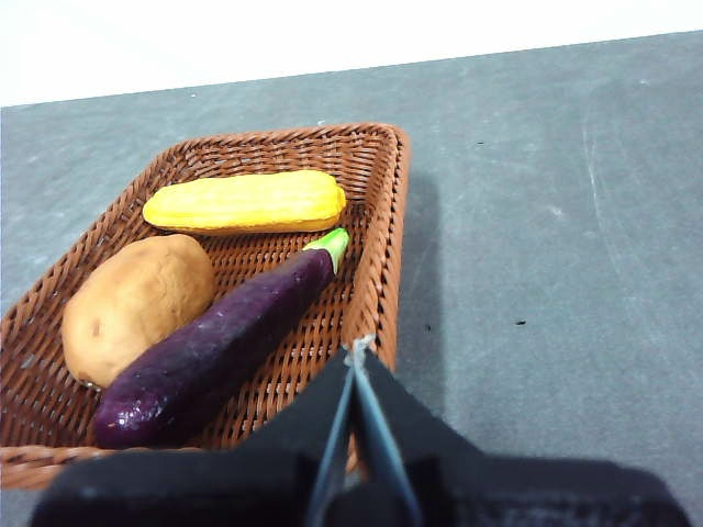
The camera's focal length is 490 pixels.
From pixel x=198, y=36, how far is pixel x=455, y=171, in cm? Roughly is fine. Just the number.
46
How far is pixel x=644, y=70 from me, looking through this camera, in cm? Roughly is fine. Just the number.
55
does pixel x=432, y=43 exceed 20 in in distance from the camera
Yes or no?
yes
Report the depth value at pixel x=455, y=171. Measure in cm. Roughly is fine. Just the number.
43
